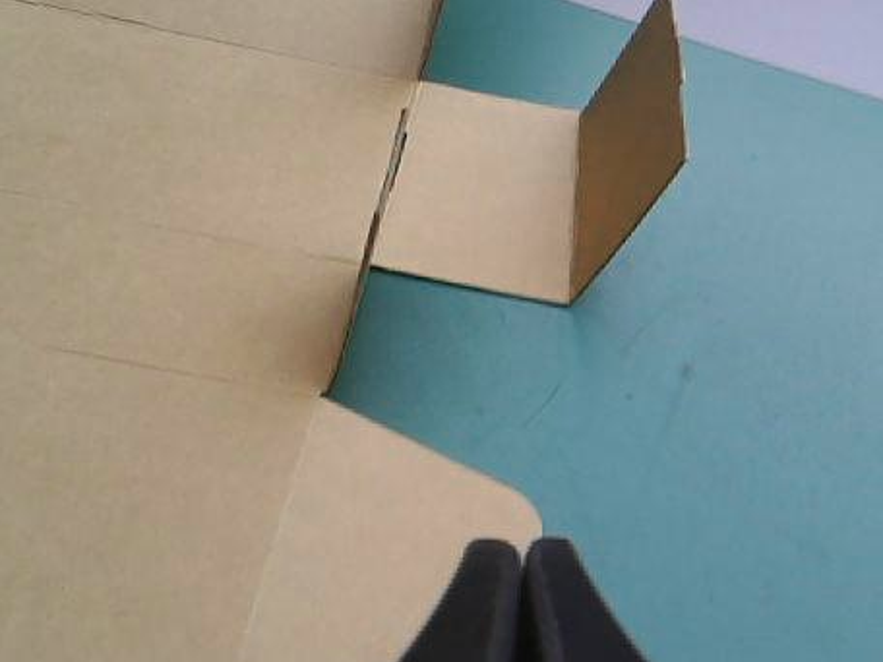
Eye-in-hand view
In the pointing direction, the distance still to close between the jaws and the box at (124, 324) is 11.5 inches.
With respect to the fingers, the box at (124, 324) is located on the left.
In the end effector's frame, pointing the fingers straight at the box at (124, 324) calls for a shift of 6.6 inches to the left and 2.4 inches down.
